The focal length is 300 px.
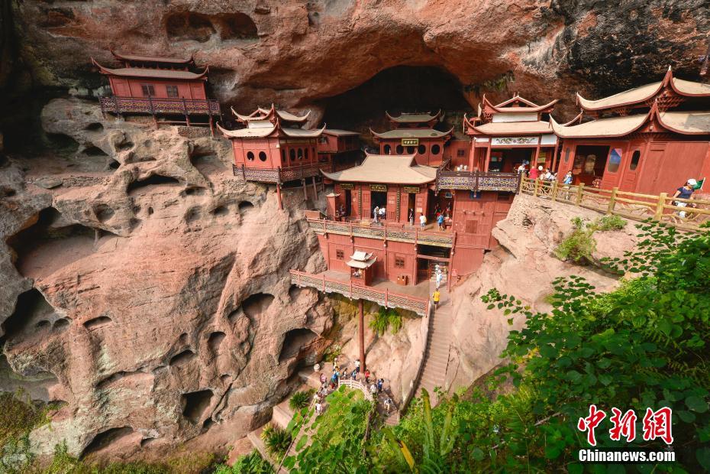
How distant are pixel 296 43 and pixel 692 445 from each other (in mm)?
27128

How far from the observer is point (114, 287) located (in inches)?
695

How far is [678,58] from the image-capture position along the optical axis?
44.8 feet

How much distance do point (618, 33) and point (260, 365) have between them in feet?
90.9

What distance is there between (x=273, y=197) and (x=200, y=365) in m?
12.3

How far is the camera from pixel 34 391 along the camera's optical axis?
735 inches

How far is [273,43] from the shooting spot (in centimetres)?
2269

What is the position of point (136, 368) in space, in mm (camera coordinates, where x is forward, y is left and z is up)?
(18203, 13445, -8095)

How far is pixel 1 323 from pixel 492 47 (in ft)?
111

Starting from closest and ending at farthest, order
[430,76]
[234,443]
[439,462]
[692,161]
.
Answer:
[439,462] < [692,161] < [234,443] < [430,76]

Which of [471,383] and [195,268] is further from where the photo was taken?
[195,268]

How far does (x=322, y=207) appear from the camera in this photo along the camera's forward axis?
24.3 metres

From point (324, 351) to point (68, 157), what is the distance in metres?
24.5

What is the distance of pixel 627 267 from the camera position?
536 cm

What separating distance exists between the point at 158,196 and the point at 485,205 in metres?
21.4

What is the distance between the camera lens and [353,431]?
4.79 meters

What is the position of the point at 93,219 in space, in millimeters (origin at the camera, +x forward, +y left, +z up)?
(18891, 16680, 1096)

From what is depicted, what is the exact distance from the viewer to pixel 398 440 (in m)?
4.84

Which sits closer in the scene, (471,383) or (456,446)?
(456,446)

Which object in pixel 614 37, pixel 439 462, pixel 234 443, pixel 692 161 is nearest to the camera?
pixel 439 462

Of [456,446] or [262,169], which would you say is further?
[262,169]

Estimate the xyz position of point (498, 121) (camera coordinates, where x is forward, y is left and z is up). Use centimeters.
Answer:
(1964, -954, 767)

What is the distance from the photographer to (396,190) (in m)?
22.1
